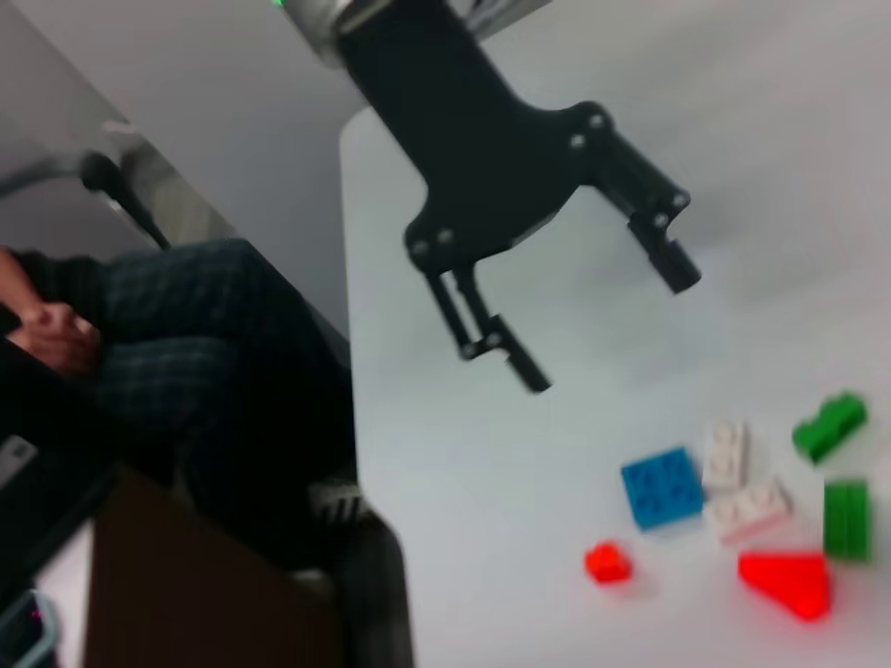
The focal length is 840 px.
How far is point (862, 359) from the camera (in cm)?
37.5
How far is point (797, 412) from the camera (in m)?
0.376
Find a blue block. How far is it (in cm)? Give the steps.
Pixel: (661, 487)
Opposite edges: (628, 501), (699, 477)
Size in pixels = √((699 - 628)² + (501 - 477)²) = 75 px
Real size ≈ 3.3 cm
Distance from the camera = focal length · real size / size in pixels = 840 · 3.3 / 75 = 37.0 cm
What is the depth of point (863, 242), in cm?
40.8
